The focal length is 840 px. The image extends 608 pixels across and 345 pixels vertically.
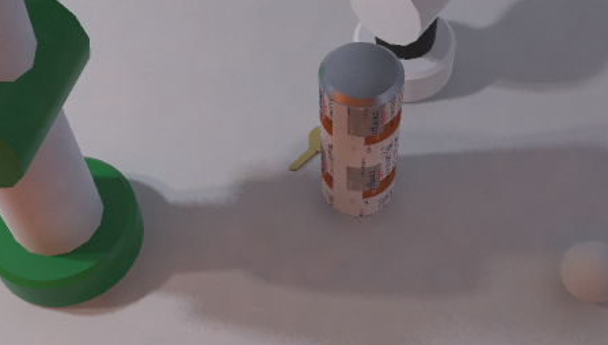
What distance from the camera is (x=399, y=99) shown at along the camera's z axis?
20.24 inches

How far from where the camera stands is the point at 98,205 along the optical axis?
1.859 feet

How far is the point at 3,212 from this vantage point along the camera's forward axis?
52.5 cm

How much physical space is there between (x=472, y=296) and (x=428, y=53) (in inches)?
7.53

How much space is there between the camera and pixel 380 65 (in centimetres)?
51.2

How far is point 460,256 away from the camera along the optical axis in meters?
0.588

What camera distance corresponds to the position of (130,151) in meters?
0.647

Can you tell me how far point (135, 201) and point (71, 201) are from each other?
64 mm

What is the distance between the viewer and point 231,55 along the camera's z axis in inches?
27.49

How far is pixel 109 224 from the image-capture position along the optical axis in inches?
22.50

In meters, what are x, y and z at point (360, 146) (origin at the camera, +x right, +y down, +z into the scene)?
(0.036, -0.017, 0.531)

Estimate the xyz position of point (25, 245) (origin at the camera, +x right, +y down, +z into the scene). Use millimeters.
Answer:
(-180, 46, 554)

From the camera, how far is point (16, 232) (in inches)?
21.38

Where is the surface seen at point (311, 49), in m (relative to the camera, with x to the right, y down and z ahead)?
(0.006, -0.102, 0.699)

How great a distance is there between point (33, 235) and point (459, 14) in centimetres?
39.3
